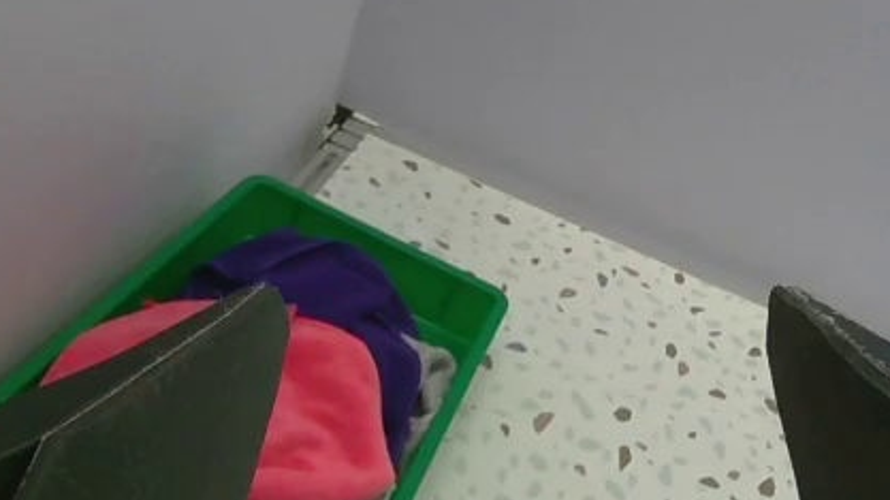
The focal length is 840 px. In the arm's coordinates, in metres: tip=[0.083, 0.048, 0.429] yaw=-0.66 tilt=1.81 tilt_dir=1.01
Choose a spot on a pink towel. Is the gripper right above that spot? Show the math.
Pink towel: at (325, 462)
Where the gripper would land: below the picture
Gap right in the picture ≈ -0.010 m
Gap up in the picture ≈ 0.200 m
Picture right, in the arm's axes = (cos(yaw), sin(yaw)) = (cos(-0.66), sin(-0.66)) = (0.790, -0.613)
Picture up, in the arm's axes = (-sin(yaw), cos(yaw)) = (0.613, 0.790)
Move = gap right · picture right + gap up · picture up = -0.010 · (0.790, -0.613) + 0.200 · (0.613, 0.790) = (0.115, 0.164) m
Target = tip + move = (0.083, 0.048) + (0.115, 0.164) = (0.198, 0.212) m
Distance to move = √(0.115² + 0.164²) = 0.200 m
Lined up (within 0.02 m)? 0.200 ≥ 0.02, so no
